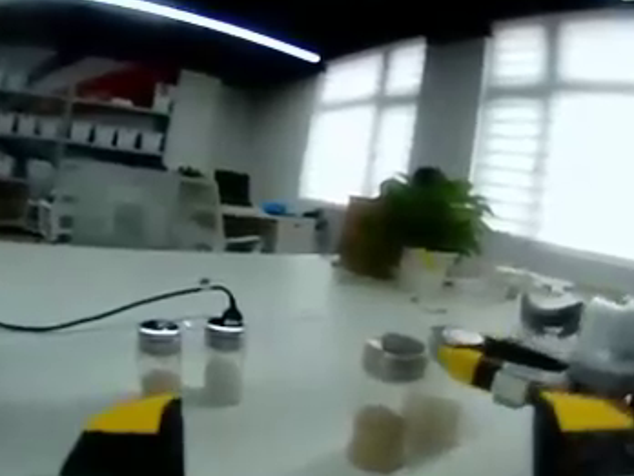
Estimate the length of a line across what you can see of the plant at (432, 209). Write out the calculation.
True span ≈ 34.4 cm
Edges: (379, 205), (489, 214)
Span in the image = sqrt((489 - 379)^2 + (214 - 205)^2) = 110 px
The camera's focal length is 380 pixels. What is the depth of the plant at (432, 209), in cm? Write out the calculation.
Distance = focal length * true span / span in the image = 380 * 34.4 / 110 = 118.8 cm
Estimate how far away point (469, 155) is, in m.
2.89
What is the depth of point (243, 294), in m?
0.81
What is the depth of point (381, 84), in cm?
371.6
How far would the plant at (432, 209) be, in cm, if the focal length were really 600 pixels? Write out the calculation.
Distance = focal length * true span / span in the image = 600 * 34.4 / 110 = 187.6 cm
